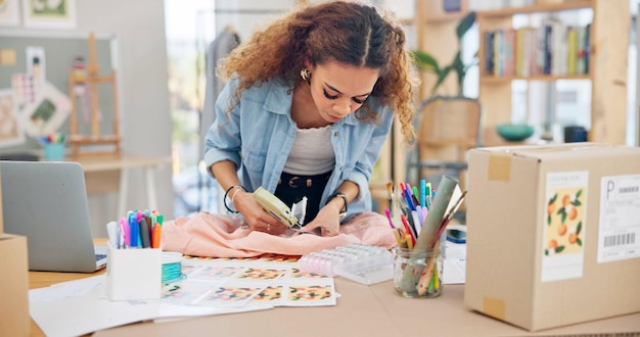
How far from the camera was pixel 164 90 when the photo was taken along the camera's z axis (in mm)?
4074

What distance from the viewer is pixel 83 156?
11.7ft

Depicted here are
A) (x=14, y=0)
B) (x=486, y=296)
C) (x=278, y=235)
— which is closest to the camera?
(x=486, y=296)

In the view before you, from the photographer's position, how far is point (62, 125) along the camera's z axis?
376cm

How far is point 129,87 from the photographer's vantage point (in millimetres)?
3971

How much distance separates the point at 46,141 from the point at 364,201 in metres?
2.17

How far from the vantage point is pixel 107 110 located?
12.7 feet

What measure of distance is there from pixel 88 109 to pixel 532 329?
3.22 m

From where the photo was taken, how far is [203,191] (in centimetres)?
514

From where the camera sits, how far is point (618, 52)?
360 centimetres

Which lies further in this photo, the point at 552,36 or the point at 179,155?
the point at 179,155

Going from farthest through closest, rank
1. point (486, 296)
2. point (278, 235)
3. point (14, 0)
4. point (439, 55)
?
point (439, 55)
point (14, 0)
point (278, 235)
point (486, 296)

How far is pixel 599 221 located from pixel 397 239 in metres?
0.32

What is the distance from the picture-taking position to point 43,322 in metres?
1.08

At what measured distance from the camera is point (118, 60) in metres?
3.89

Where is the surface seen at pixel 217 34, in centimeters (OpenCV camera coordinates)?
(-58, -76, 394)

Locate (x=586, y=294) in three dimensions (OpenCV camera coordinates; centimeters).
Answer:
(40, 19, 106)

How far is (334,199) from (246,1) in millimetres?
2849

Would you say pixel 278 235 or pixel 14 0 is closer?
pixel 278 235

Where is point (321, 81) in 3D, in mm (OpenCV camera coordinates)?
(4, -200, 1603)

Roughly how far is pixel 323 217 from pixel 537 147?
601 millimetres

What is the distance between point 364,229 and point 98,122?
8.44 ft

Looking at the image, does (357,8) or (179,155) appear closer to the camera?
(357,8)
